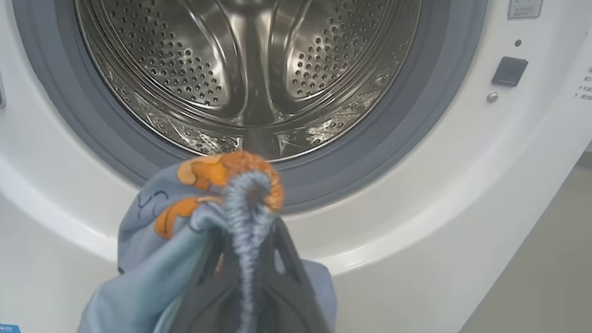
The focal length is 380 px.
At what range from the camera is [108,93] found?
0.303 m

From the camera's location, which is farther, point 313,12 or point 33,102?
point 313,12

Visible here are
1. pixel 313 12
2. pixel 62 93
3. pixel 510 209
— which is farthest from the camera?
pixel 313 12

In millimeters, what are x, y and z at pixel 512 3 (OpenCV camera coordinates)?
(150, -114, 278)

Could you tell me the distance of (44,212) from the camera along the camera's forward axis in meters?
0.308

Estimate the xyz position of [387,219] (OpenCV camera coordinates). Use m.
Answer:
(0.085, 0.050, 0.374)

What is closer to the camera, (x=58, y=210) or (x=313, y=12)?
(x=58, y=210)

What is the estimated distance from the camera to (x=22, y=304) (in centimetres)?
35.5

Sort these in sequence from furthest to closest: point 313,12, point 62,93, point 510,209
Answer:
1. point 313,12
2. point 510,209
3. point 62,93

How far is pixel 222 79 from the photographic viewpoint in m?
0.585

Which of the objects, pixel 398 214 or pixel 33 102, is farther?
pixel 398 214

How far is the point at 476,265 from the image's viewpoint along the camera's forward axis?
1.346ft

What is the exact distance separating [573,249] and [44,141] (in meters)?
1.066

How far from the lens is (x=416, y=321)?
455mm

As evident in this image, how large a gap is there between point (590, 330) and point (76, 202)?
85.6 cm

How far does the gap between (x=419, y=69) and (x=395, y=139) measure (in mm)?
59

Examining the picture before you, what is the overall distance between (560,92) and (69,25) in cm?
36.1

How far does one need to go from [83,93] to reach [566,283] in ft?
3.058

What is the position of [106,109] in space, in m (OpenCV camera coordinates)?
(-0.151, -0.045, 0.294)

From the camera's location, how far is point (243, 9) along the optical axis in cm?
54.6

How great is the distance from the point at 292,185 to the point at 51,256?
0.736 feet

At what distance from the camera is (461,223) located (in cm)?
37.2

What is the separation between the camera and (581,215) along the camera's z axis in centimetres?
105.8
